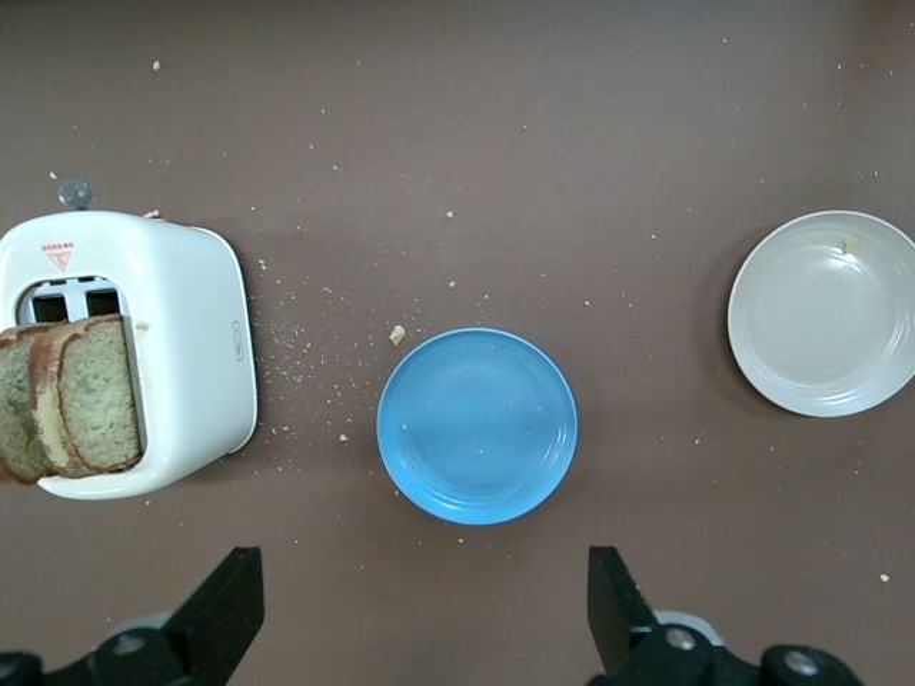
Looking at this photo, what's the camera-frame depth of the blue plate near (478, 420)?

It's roughly 56.4 cm from the lens.

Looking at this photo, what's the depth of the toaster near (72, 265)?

It's roughly 40.7 cm from the lens.

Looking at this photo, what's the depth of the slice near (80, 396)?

It's roughly 36.8 cm from the lens.

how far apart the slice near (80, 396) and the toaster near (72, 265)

Roughly 10.7 cm in a straight line.

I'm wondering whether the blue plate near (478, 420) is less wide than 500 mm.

Yep

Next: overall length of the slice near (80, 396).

It comes to about 10.5 cm.

